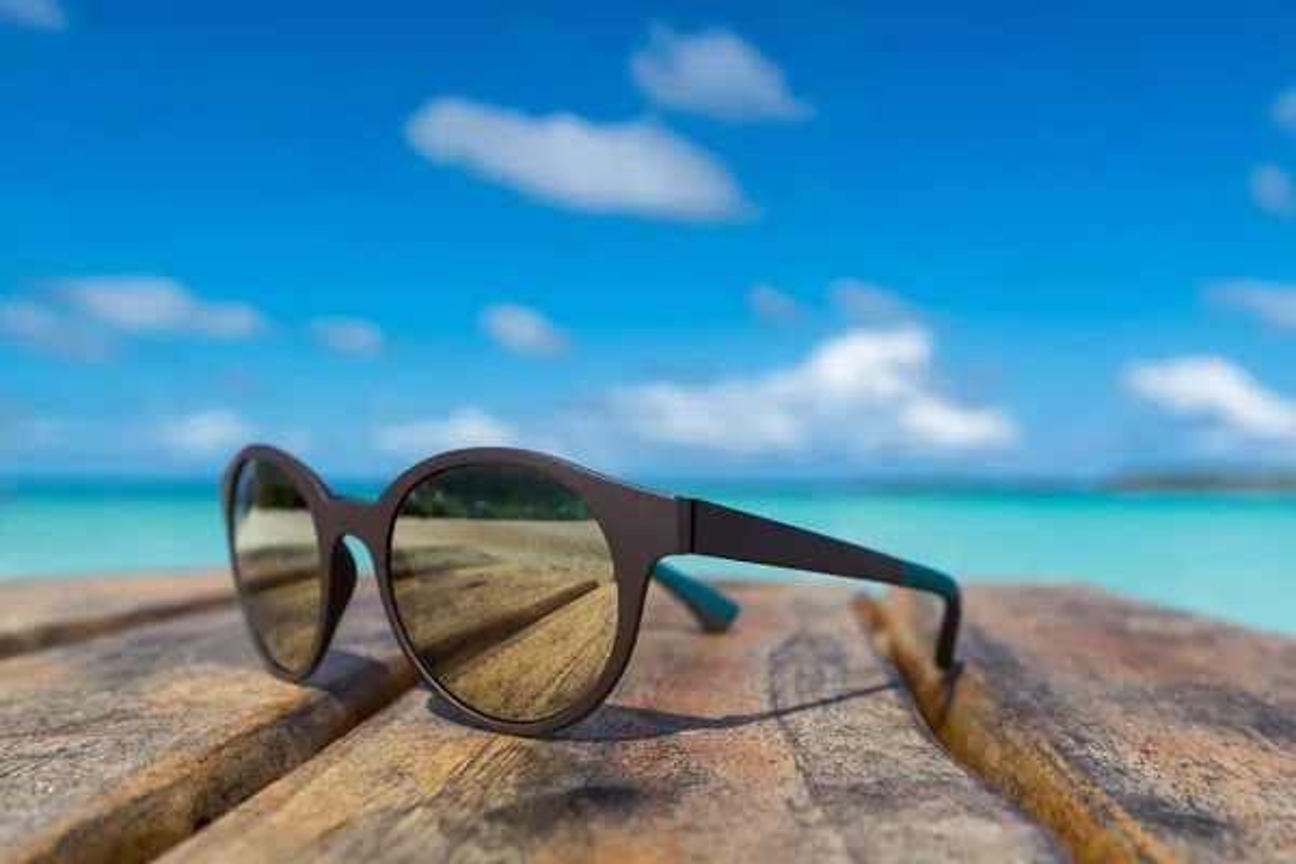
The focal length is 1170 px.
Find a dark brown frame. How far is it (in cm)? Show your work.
Position in the image: (629, 556)
Edges: (227, 543), (953, 582)
Span in the image = √((953 - 227)² + (582 - 543)²) = 727 px
Real span ≈ 15.0 cm
Depth = focal length · real span / span in the image = 1170 · 15.0 / 727 = 24.1 cm
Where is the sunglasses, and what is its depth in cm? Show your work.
Position in the image: (506, 575)
Edges: (234, 562), (960, 595)
Span in the image = √((960 - 234)² + (595 - 562)²) = 727 px
Real span ≈ 16.1 cm
Depth = focal length · real span / span in the image = 1170 · 16.1 / 727 = 25.9 cm
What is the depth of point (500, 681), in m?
0.249
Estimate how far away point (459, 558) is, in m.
0.267
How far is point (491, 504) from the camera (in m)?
0.260
